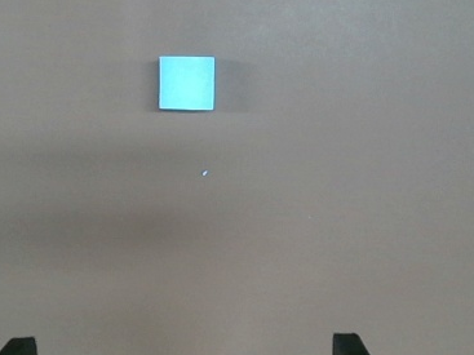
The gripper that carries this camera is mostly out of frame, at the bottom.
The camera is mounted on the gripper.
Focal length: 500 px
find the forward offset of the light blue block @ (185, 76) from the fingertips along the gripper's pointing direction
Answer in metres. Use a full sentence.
Measured along the approach axis, the fingertips are short of the light blue block @ (185, 76) by 0.41m.

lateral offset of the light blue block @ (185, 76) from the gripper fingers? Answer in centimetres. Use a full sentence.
The side-to-side move that centers the gripper on the light blue block @ (185, 76) is 2cm to the left.

